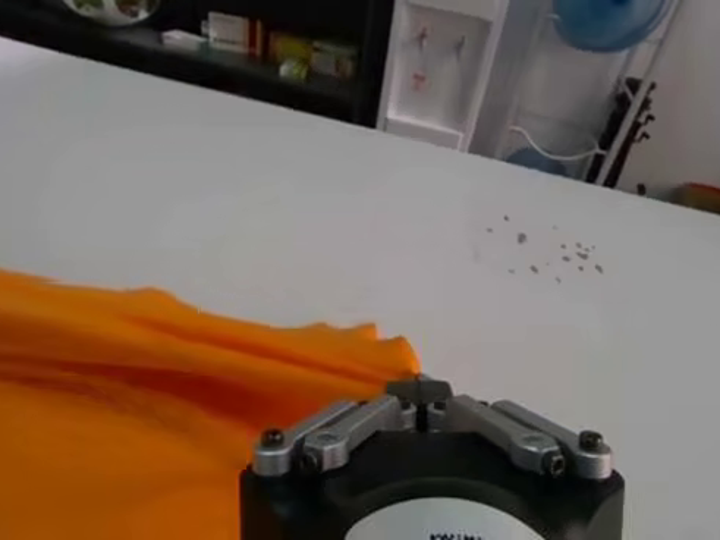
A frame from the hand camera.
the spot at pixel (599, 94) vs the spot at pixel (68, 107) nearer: the spot at pixel (68, 107)
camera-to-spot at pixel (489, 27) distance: 4 ft
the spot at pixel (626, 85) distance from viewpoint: 5 ft
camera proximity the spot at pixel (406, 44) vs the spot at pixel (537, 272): the spot at pixel (537, 272)
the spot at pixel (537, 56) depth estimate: 5 ft
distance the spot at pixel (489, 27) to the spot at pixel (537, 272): 4 ft
